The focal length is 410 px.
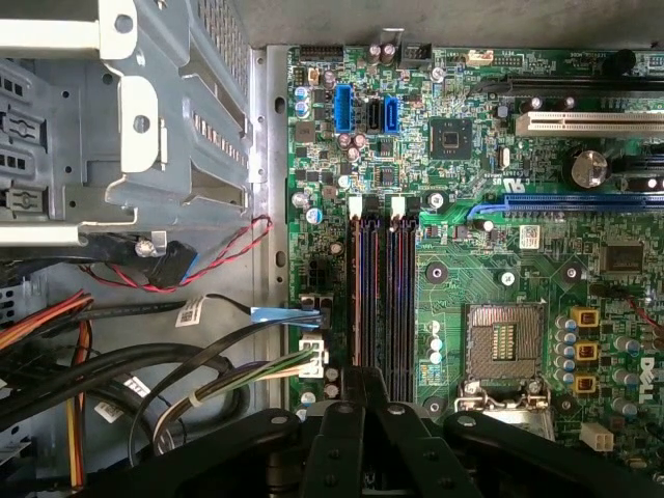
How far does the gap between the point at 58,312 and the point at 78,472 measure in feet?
0.225

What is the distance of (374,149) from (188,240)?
11.1cm

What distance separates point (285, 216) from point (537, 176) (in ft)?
0.457

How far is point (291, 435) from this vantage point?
102 millimetres

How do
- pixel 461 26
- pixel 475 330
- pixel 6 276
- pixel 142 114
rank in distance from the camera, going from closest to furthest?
1. pixel 142 114
2. pixel 6 276
3. pixel 461 26
4. pixel 475 330

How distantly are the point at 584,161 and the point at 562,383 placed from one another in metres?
0.123

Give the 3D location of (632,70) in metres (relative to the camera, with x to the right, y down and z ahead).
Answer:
(0.158, -0.097, 0.214)

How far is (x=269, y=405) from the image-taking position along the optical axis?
23.3cm

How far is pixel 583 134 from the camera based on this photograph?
0.696 feet

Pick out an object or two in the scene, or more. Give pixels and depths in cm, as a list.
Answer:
- ram (359, 300): 21.2 cm
- empty processor socket (503, 348): 22.6 cm

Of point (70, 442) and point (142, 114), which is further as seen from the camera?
point (70, 442)

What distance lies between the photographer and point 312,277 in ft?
0.688

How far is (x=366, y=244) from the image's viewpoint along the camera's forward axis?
0.214 meters

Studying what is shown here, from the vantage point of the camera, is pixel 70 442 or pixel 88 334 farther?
pixel 88 334

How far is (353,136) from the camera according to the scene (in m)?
0.215

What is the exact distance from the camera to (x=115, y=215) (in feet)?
0.753

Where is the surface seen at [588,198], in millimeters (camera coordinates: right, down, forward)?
(135, -29, 214)

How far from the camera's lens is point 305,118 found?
0.707 feet
